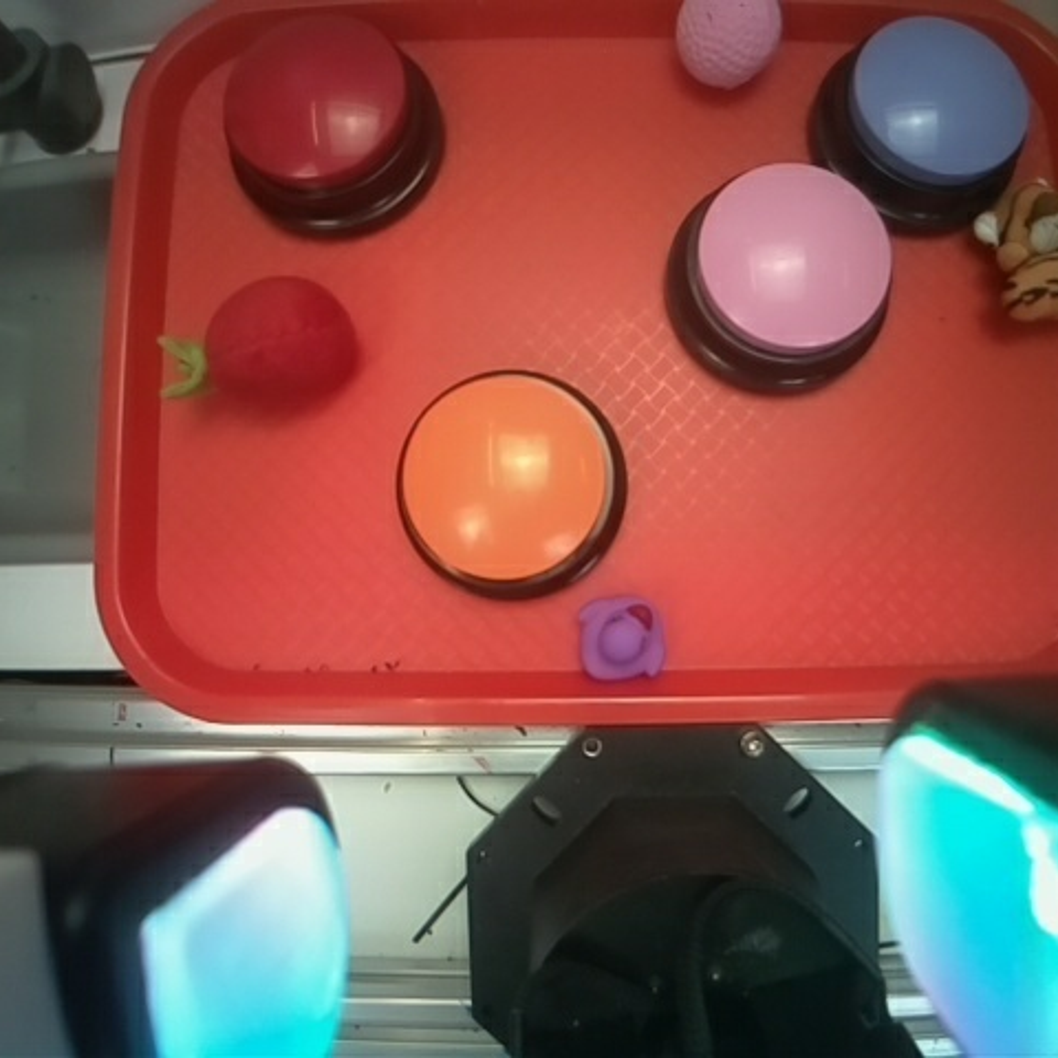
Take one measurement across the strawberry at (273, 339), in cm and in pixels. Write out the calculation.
True size: about 7.1 cm
Opposite edges: (159, 339), (353, 339)
Size in the image = 353 - 159 = 194 px
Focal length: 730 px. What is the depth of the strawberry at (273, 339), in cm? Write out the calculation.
Depth = focal length * true size / size in the image = 730 * 7.1 / 194 = 26.7 cm
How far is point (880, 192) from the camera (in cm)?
28.1
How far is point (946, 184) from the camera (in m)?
0.273
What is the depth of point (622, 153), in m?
0.297
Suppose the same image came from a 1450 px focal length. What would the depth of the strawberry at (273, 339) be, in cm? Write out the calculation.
Depth = focal length * true size / size in the image = 1450 * 7.1 / 194 = 53.1 cm
